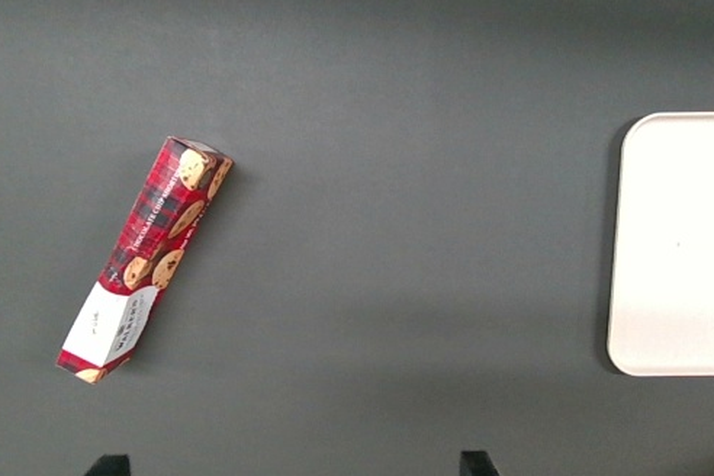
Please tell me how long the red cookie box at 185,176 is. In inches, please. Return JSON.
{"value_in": 9.1}
